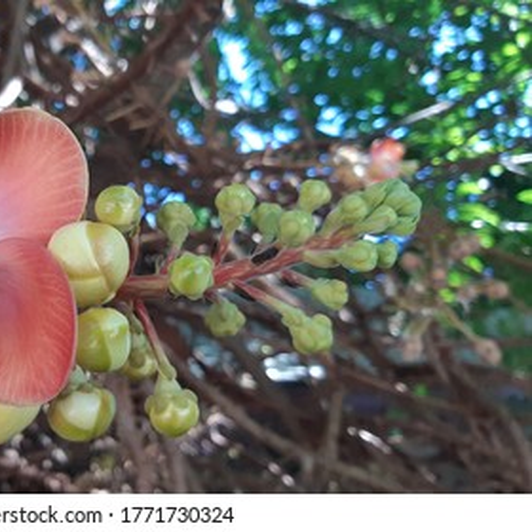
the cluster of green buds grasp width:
5.0 cm
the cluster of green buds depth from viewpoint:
33.5 cm
